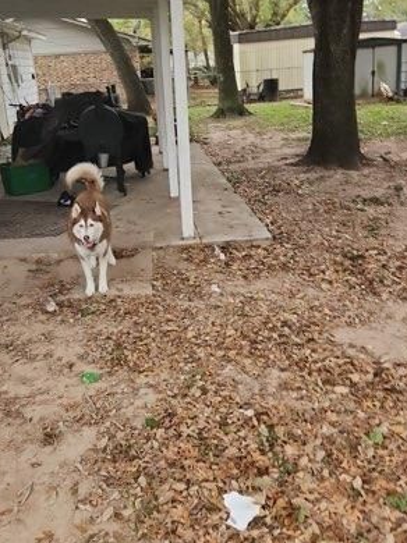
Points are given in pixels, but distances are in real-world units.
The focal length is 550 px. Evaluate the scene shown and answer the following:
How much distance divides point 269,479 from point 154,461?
518 millimetres

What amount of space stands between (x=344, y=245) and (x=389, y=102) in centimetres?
1338

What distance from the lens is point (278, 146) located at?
10400 mm

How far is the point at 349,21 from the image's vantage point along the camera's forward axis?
729 centimetres

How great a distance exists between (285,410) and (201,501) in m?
0.73

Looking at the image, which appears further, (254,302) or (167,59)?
(167,59)

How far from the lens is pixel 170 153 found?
7034mm

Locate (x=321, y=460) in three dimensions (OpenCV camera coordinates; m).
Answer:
(0.52, 0.83, 2.56)

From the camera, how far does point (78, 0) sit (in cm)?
699

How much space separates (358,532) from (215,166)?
711 cm

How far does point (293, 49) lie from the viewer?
69.8ft

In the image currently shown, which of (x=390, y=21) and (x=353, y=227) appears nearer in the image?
(x=353, y=227)

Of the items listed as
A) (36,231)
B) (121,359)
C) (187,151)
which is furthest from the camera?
(36,231)

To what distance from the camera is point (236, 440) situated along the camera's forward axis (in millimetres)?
2678

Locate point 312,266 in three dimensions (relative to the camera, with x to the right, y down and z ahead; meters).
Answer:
(0.92, -0.05, 4.70)

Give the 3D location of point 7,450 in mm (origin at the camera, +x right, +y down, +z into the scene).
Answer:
(-940, 850, 2661)

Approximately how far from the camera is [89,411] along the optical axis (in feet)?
9.58

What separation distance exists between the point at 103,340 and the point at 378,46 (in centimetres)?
1629

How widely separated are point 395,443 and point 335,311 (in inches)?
53.9

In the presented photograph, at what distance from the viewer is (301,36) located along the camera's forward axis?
836 inches

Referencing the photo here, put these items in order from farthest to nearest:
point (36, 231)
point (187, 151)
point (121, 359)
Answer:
point (36, 231) → point (187, 151) → point (121, 359)

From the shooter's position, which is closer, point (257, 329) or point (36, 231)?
point (257, 329)

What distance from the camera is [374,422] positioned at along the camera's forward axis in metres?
2.79
